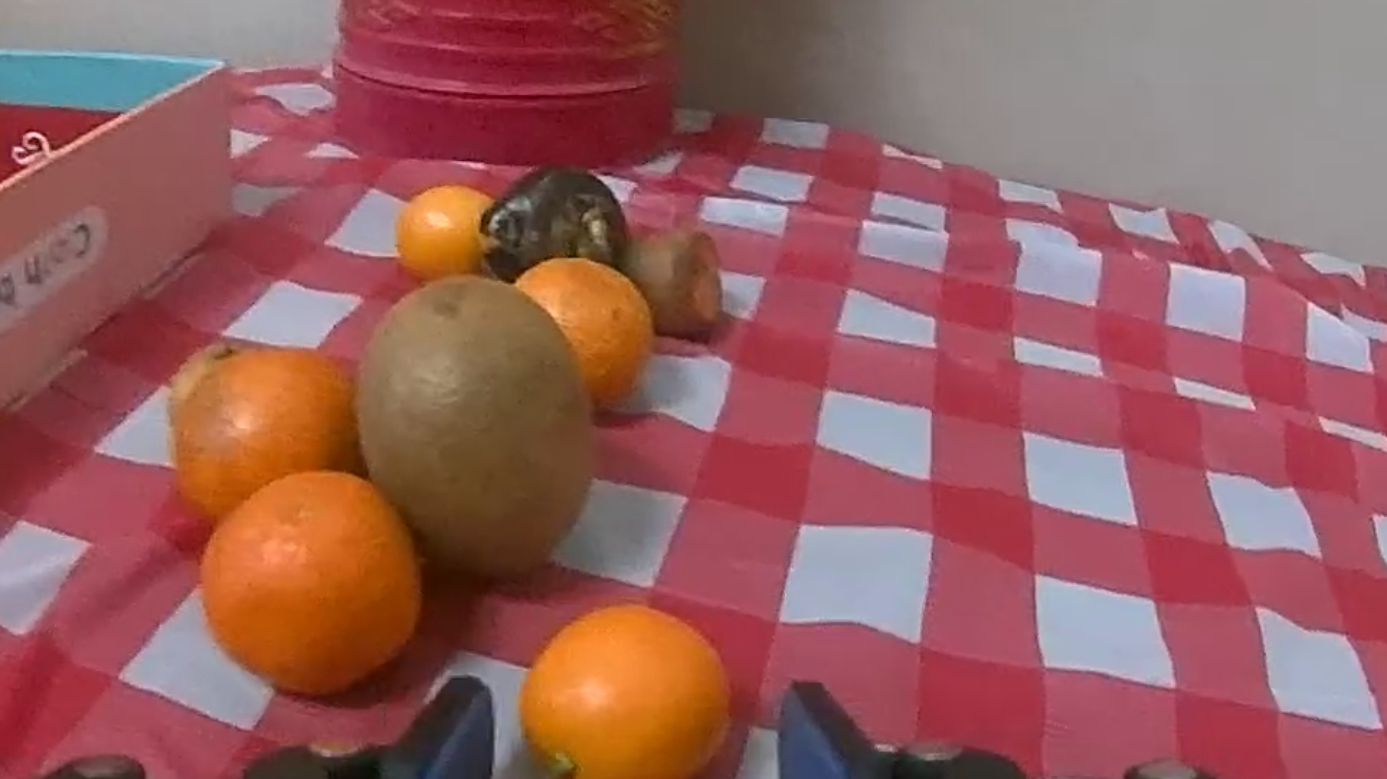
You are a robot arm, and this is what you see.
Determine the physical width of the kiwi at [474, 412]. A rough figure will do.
Approximately 42 mm.
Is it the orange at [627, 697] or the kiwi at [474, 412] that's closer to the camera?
The orange.
